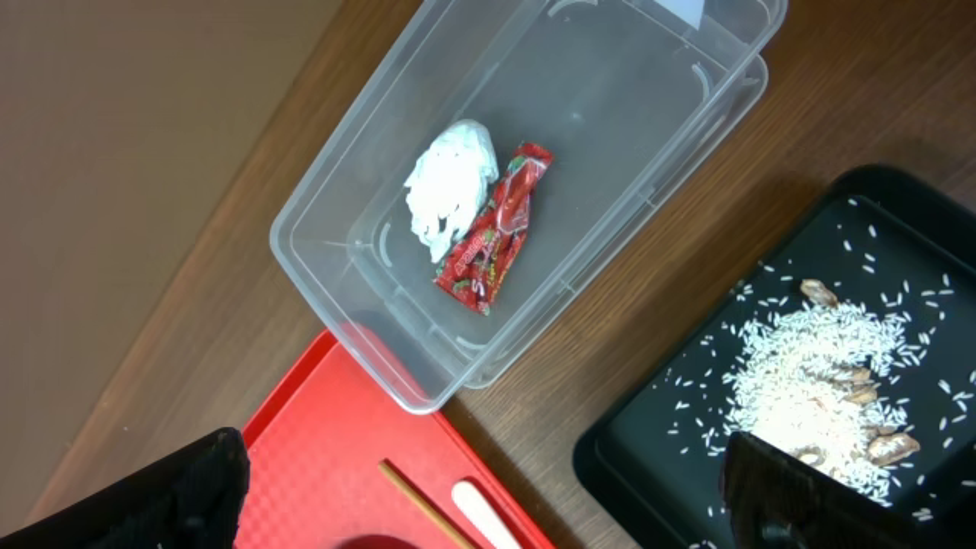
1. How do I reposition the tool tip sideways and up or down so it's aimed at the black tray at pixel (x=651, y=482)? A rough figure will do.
right by 12cm / down by 21cm
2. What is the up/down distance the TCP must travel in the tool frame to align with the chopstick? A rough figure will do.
down by 29cm
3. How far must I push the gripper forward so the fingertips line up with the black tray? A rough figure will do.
19cm
